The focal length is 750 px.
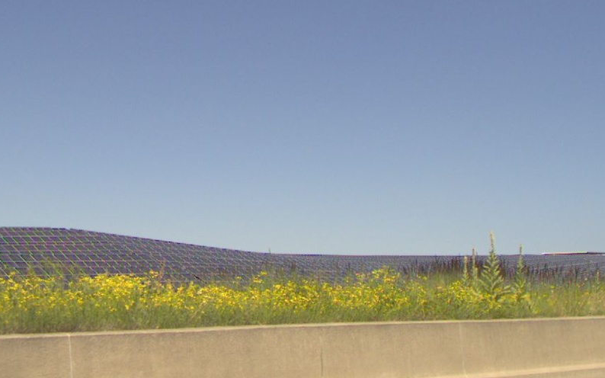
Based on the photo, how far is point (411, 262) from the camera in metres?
12.5

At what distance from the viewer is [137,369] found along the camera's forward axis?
6.25m

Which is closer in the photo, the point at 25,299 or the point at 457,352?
the point at 25,299

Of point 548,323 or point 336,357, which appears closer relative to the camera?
point 336,357

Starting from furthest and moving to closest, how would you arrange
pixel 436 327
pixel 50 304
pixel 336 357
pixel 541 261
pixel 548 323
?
pixel 541 261, pixel 548 323, pixel 436 327, pixel 336 357, pixel 50 304

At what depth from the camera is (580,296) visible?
39.7ft

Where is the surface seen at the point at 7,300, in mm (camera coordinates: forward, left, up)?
(6746, 2800, -1008)

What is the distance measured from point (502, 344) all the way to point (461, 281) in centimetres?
273

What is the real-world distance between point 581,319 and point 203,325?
6143 mm

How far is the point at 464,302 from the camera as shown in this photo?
9826 millimetres

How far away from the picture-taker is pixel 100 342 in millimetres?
6115

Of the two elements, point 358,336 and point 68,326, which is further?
point 358,336

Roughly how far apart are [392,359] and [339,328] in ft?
2.70

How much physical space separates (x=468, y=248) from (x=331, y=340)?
425 cm

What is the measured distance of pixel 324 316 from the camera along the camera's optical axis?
824cm

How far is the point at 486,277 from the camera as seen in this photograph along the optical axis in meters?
12.5

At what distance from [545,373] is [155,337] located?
570 cm

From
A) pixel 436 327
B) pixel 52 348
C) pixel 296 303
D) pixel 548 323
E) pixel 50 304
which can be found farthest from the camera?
pixel 548 323

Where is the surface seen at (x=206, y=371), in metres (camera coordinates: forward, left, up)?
(6.77, 0.88, -1.60)

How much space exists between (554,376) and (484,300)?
138 centimetres

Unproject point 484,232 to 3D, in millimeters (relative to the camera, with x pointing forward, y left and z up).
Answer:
(10556, -2313, -575)

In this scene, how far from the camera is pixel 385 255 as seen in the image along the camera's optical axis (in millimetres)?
11972

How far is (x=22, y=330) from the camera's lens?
19.3ft
